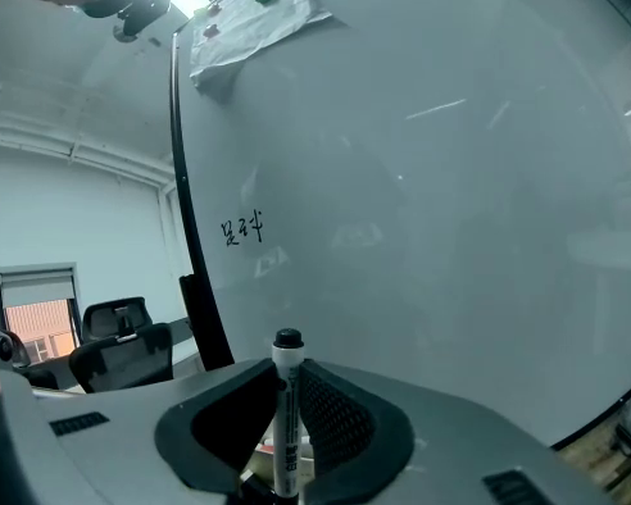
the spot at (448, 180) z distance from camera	12.9 cm.
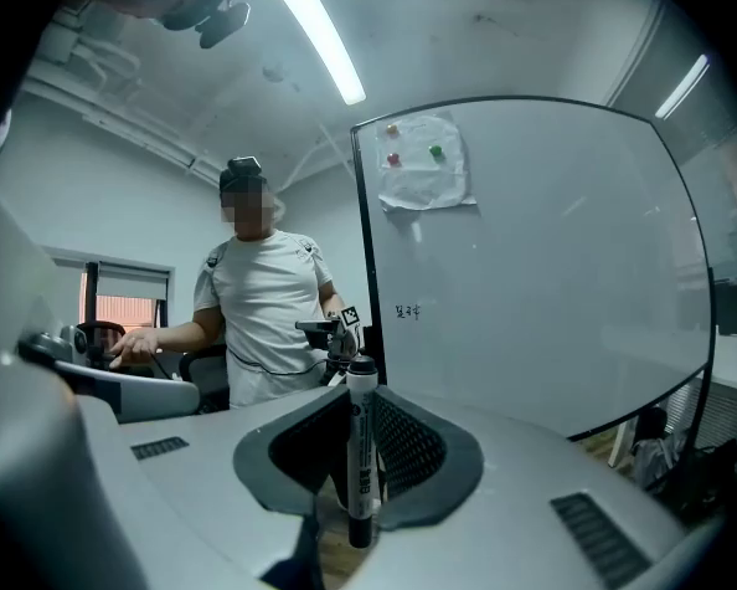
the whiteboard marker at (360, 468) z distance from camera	9.3 cm.
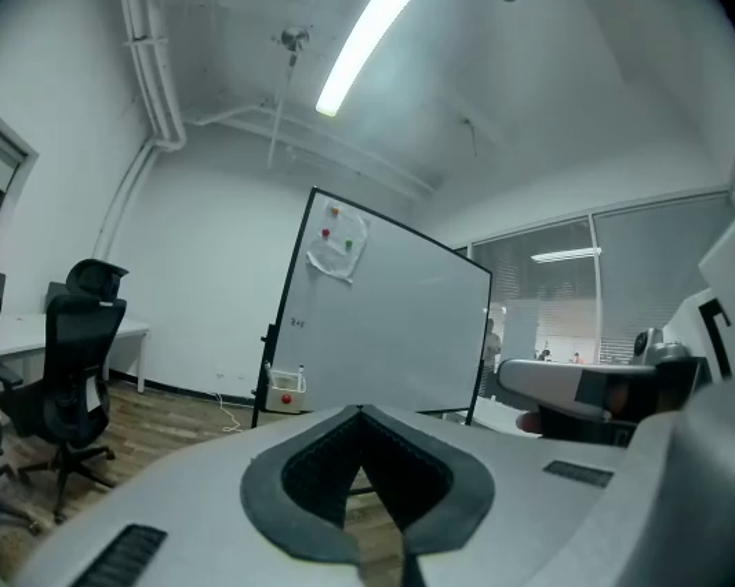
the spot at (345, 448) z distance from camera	8.4 cm.
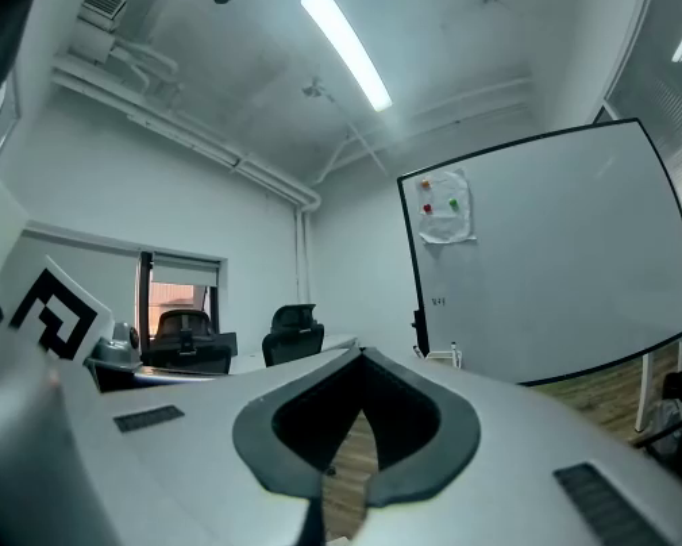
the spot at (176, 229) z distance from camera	176.7 cm.
